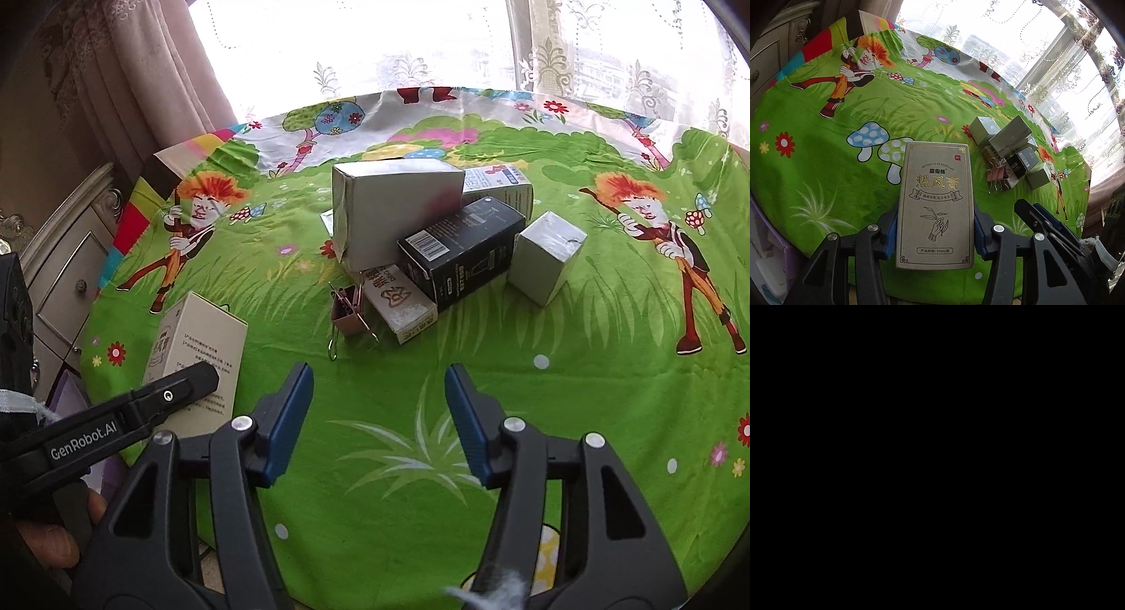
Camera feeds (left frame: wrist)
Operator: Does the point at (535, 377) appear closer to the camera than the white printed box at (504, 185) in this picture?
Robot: Yes
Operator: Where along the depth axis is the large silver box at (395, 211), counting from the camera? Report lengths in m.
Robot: The camera is 0.178 m from the large silver box at (395, 211).
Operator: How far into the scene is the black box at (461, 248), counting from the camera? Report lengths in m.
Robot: Approximately 0.165 m.
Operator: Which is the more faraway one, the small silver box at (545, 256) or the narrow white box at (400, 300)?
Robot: The narrow white box is deeper.
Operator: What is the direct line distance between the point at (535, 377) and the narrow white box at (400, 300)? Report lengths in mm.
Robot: Close to 96 mm.
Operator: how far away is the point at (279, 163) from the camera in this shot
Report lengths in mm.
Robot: About 461 mm from the camera.
